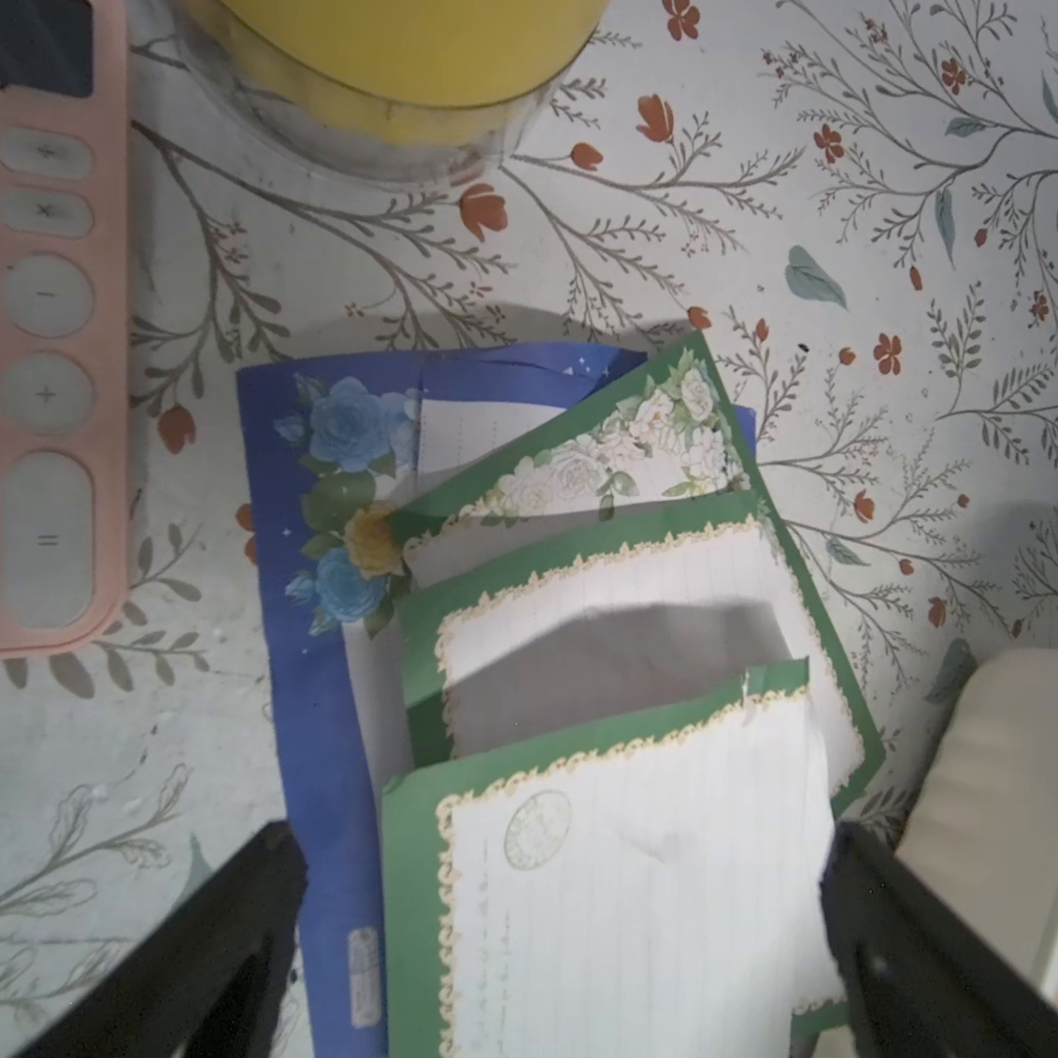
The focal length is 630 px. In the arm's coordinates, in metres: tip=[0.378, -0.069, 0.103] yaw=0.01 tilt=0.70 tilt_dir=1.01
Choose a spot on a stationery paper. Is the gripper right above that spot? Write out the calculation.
Stationery paper: at (607, 915)
Going straight down, the gripper lands at: (454, 747)
Offset right in the picture ≈ 0.044 m
Offset up in the picture ≈ -0.046 m
Picture right, in the arm's axes = (cos(yaw), sin(yaw)) = (cos(0.01), sin(0.01)) = (1.000, 0.010)
Picture up, in the arm's axes = (-sin(yaw), cos(yaw)) = (-0.010, 1.000)
Move = offset right × picture right + offset up × picture up = 0.044 × (1.000, 0.010) + (-0.046) × (-0.010, 1.000) = (0.044, -0.046) m
Goal = tip + move = (0.378, -0.069) + (0.044, -0.046) = (0.422, -0.115) m
Length of the move = √(0.044² + (-0.046)²) = 0.064 m
Lined up (within 0.02 m)? 0.064 ≥ 0.02, so no
